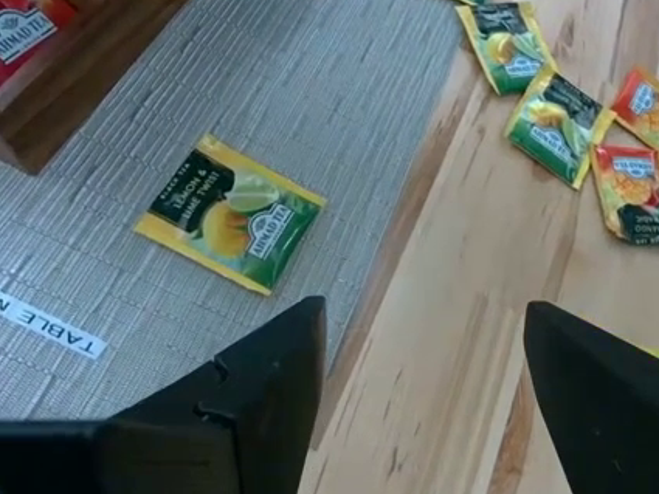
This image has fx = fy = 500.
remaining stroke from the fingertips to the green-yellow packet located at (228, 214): 15.7 cm
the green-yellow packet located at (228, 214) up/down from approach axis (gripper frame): Down: 2.3 cm
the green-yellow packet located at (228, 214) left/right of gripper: Left
